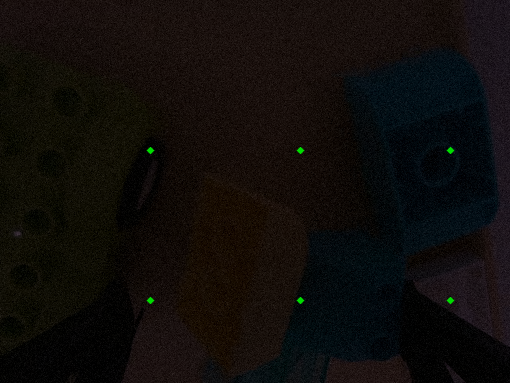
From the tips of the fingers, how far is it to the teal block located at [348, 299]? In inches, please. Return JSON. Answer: {"result_in": 1.0}
